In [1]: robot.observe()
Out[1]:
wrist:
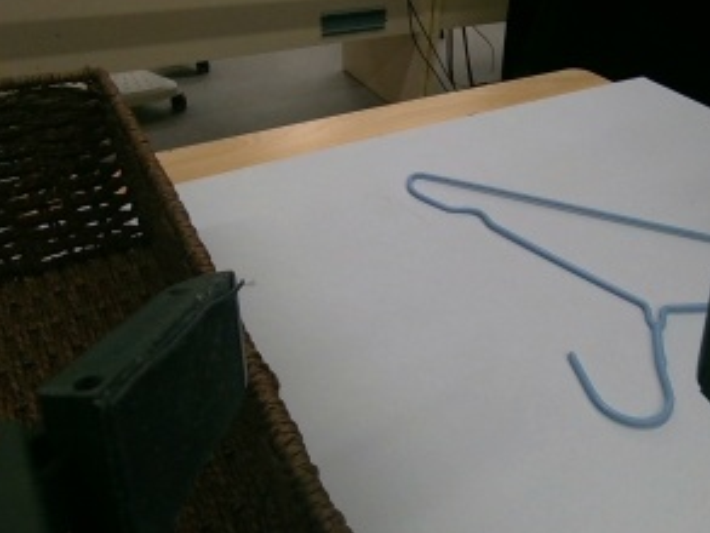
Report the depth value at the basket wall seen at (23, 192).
32.4 centimeters
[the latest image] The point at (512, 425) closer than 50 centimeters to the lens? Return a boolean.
True
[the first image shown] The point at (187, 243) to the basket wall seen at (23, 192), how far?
19.2 centimeters
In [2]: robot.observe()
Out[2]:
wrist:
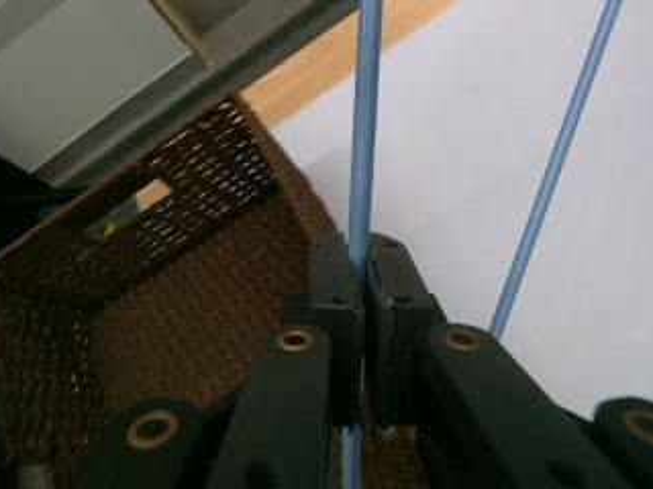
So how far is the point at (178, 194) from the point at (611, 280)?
32.5 centimeters
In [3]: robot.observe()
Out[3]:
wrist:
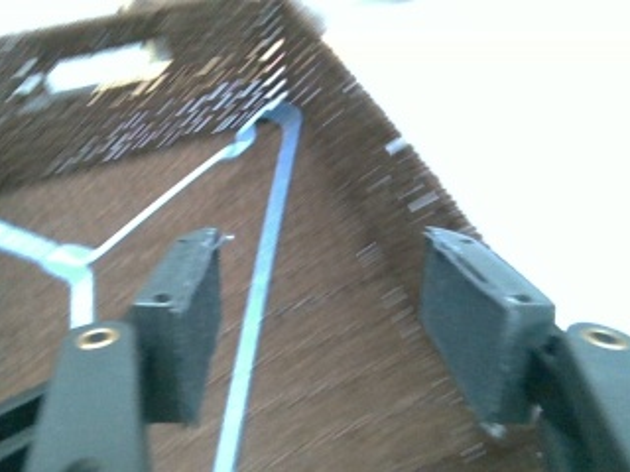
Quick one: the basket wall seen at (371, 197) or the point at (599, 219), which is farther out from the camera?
The point at (599, 219)
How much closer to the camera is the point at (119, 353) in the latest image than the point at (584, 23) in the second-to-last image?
30.7 centimeters
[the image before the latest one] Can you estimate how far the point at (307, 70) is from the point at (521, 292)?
32.1 centimeters
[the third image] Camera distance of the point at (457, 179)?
35.6 centimeters
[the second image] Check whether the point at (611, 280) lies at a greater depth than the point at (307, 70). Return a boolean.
False
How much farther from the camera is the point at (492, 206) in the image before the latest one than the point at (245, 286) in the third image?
5.8 centimeters
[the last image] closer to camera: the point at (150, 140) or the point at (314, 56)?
The point at (314, 56)
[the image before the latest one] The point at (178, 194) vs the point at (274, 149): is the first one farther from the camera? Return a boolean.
True
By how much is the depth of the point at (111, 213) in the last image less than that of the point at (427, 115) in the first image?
25.9 centimeters
